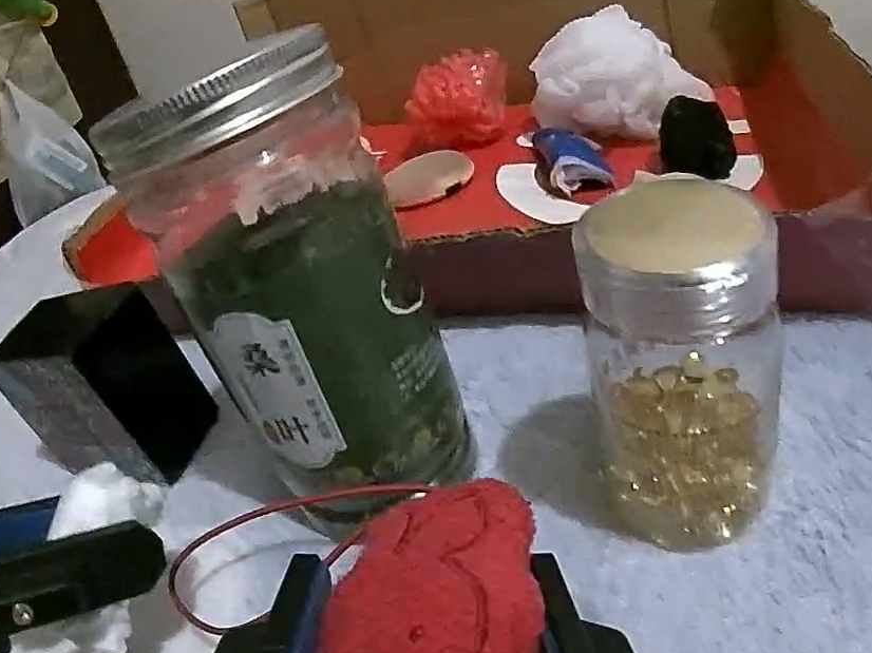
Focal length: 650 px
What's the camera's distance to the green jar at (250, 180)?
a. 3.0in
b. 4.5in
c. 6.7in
b. 4.5in

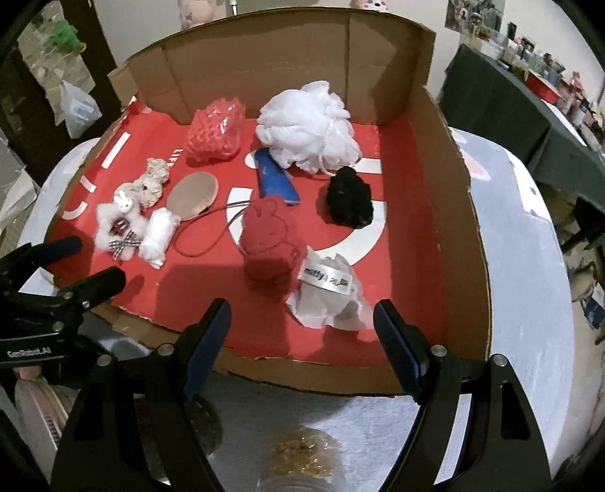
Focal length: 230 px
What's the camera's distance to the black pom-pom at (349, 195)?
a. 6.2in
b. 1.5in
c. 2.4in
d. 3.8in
a. 6.2in

